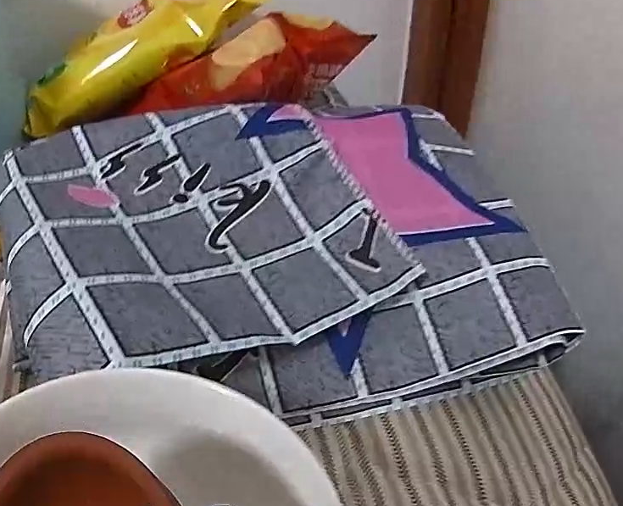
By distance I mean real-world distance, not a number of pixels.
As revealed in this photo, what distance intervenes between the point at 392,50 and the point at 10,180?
1.308 ft

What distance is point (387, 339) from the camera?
9.22 inches

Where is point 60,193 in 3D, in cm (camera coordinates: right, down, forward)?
(-11.5, -3.3, 22.6)

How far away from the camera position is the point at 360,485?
190 millimetres

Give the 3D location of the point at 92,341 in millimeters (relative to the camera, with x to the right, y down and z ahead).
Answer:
(-72, 28, 159)

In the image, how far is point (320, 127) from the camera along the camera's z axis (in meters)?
0.27

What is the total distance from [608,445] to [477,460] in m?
0.22

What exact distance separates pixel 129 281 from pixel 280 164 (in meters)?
0.11

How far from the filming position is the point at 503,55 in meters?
0.43

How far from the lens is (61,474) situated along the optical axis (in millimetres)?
109

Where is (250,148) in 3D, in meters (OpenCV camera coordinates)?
(-0.029, -0.053, 0.262)

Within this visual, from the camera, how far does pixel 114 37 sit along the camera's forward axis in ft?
1.09

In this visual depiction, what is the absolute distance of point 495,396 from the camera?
0.782 ft

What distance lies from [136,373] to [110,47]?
0.875 ft

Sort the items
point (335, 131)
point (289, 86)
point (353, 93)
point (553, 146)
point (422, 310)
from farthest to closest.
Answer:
point (353, 93)
point (553, 146)
point (289, 86)
point (335, 131)
point (422, 310)

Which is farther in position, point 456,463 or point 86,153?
point 86,153

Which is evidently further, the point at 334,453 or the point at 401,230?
the point at 401,230

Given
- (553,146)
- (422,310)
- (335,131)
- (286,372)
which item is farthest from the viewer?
(553,146)

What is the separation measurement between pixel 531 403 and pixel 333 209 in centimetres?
13.6

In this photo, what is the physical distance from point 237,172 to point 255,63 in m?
0.07

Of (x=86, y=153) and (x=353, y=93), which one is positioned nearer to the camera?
(x=86, y=153)

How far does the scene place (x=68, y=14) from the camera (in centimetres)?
38.1

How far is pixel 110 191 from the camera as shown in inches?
9.48
